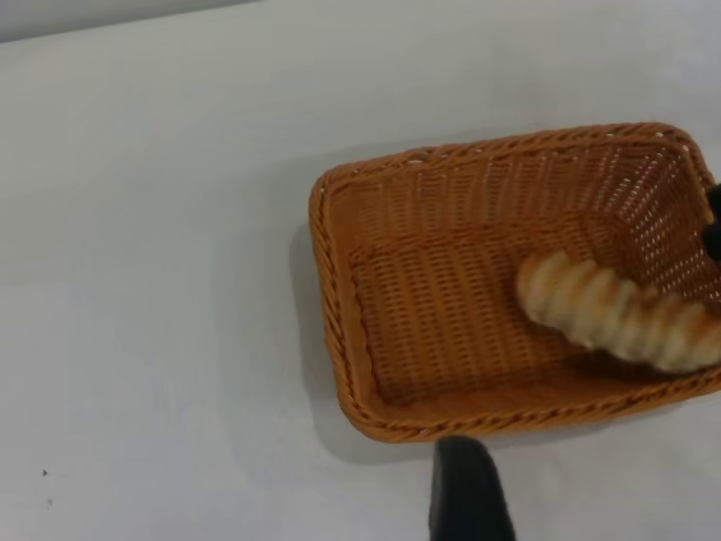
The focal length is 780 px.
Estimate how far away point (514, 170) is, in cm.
60.2
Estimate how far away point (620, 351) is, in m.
0.55
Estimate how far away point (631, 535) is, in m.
0.58
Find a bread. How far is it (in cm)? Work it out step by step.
Pixel: (600, 309)
Endpoints: (606, 349), (632, 282)
Span in the image = √((632 - 606)² + (349 - 282)²) = 72 px
Real span ≈ 5.3 cm
Distance = focal length × real span / span in the image = 780 × 5.3 / 72 = 57.4 cm
